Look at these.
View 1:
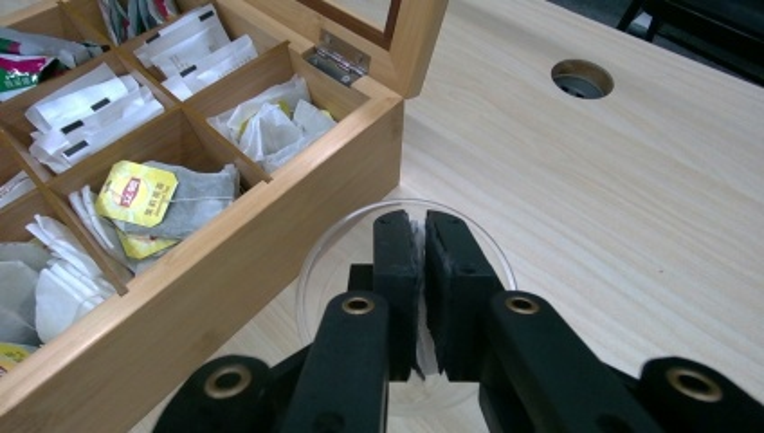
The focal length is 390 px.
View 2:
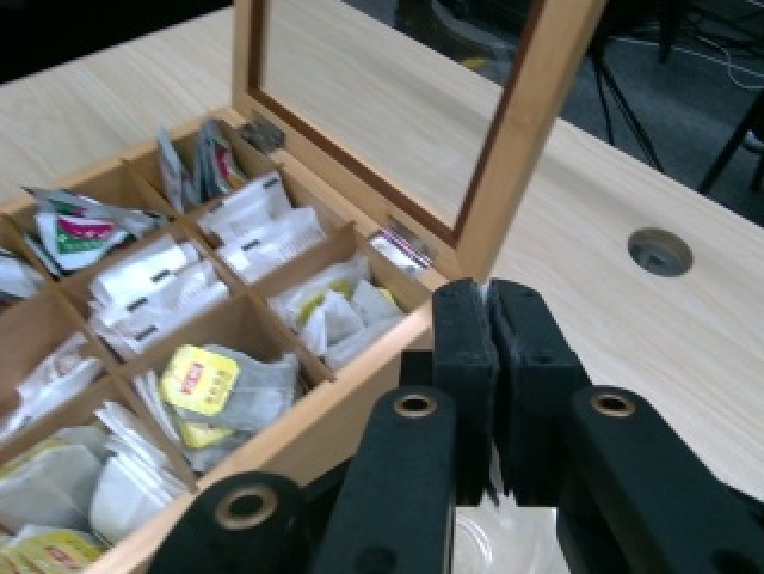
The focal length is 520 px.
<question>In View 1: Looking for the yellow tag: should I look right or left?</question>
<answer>left</answer>
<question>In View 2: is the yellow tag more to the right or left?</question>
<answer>left</answer>
